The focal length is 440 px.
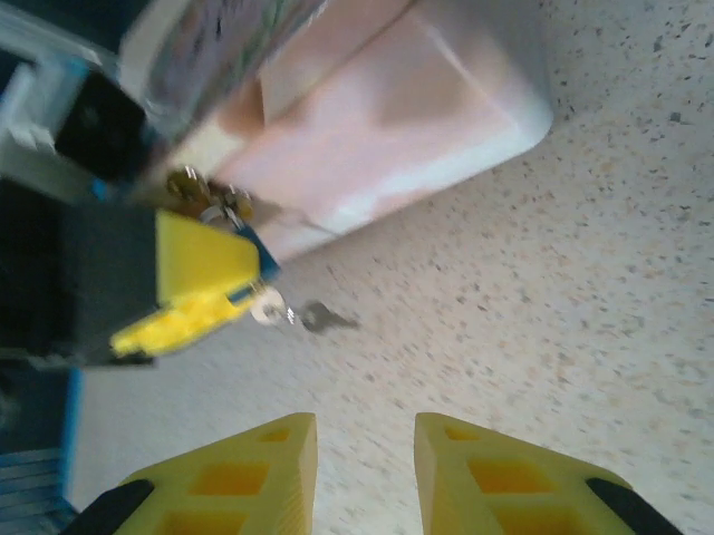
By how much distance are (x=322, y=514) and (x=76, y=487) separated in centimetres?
50.4

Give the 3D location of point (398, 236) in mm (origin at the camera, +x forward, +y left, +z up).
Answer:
(245, -22, 20)

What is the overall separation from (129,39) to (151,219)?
0.705 metres

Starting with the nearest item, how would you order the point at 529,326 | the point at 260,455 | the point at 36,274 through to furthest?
1. the point at 260,455
2. the point at 36,274
3. the point at 529,326

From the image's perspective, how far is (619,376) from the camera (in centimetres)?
16.1

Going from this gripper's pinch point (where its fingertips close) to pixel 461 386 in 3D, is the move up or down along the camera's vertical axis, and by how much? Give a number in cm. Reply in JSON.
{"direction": "down", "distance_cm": 1.9}

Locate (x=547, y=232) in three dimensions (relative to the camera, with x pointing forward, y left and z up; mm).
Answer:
(187, -81, 17)

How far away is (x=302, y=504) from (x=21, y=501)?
0.782 m

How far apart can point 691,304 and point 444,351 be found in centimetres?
10.1

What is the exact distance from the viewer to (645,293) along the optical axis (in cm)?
15.9

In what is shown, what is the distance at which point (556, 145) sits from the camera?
190 mm

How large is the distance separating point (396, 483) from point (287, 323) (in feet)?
0.424

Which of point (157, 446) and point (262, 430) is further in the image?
point (157, 446)

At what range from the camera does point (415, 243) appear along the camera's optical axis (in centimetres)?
23.6

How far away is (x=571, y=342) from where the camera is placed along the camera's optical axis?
0.174 metres

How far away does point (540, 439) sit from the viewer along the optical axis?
17.7 cm

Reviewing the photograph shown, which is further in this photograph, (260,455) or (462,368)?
(462,368)

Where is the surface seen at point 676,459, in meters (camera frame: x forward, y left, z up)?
(0.146, -0.107, -0.064)

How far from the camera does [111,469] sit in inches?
19.69

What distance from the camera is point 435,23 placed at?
11.0 centimetres

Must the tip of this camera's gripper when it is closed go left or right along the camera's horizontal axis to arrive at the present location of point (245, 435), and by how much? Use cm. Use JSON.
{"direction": "left", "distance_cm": 2.2}

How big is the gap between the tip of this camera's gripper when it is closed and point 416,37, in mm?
98

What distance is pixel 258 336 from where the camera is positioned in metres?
0.327

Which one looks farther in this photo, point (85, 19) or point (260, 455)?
point (85, 19)

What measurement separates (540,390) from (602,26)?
0.156 meters

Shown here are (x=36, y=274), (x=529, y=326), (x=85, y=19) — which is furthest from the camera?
(x=85, y=19)

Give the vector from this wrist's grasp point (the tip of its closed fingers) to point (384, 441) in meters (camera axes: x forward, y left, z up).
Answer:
(0.139, -0.012, -0.056)
